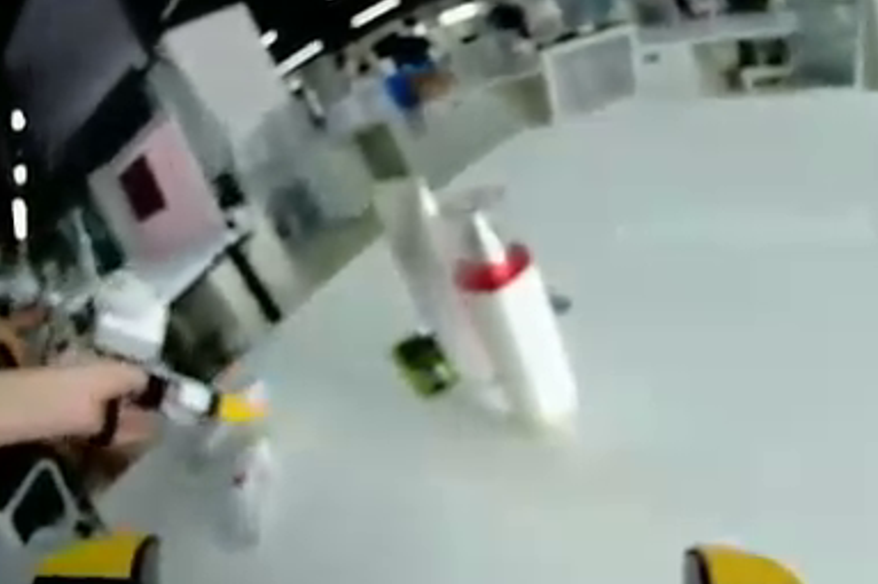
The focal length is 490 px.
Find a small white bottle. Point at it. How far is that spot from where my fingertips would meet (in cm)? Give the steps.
Where the fingertips would meet: at (457, 524), depth ≈ 12.8 cm
Small white bottle: at (503, 289), depth ≈ 26.8 cm
Ahead = object depth - fingertip depth = 26.8 - 12.8 = 14.0 cm
Right of the fingertips ≈ 3.6 cm
Down from the fingertips ≈ -7.6 cm
Straight-line distance = √(ahead² + right² + down²) = √(14.0² + 3.6² + (-7.6)²) = 16.3 cm
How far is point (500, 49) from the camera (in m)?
3.646
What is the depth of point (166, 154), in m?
0.706
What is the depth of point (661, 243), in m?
0.448
